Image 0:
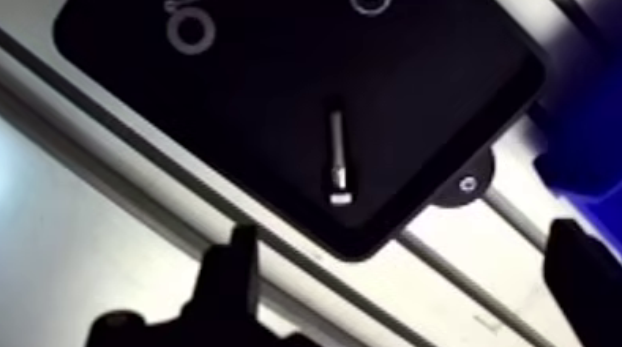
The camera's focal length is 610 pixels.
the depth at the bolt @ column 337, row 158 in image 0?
The estimated depth of the bolt @ column 337, row 158 in image 0 from the camera is 29.7 cm.
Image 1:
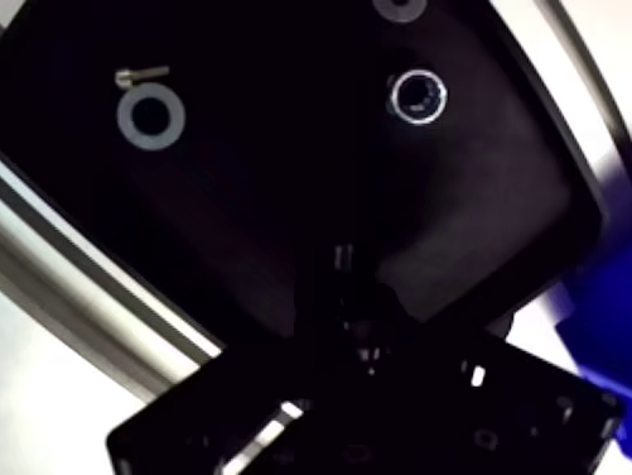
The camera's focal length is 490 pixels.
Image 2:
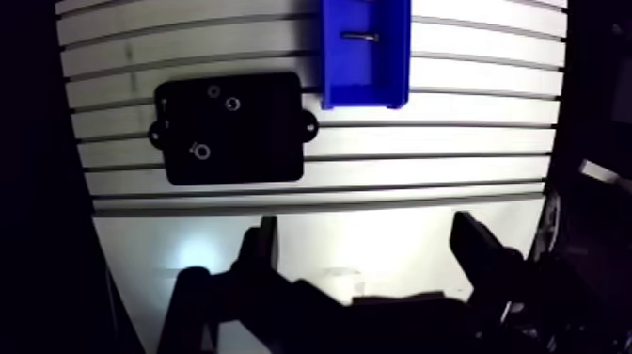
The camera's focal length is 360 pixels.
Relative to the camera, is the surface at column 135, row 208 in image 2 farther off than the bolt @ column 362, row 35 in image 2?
Yes
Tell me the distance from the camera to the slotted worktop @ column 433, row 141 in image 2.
Judging by eye, the slotted worktop @ column 433, row 141 in image 2 is 51.1 cm from the camera.
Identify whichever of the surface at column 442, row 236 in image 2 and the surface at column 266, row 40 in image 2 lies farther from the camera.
Looking at the surface at column 442, row 236 in image 2 and the surface at column 266, row 40 in image 2, the one further back is the surface at column 442, row 236 in image 2.
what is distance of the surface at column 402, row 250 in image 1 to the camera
Judging by eye, the surface at column 402, row 250 in image 1 is 18.1 cm from the camera.
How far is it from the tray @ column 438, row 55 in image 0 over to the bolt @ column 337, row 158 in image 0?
The segment joining the tray @ column 438, row 55 in image 0 and the bolt @ column 337, row 158 in image 0 has a length of 7.0 cm.
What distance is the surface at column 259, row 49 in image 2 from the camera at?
The surface at column 259, row 49 in image 2 appears at a camera distance of 45.1 cm.
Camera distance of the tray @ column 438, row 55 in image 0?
The tray @ column 438, row 55 in image 0 lies at roughly 28.1 cm from the camera.
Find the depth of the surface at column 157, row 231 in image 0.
From the lens, the surface at column 157, row 231 in image 0 is about 32.4 cm away.
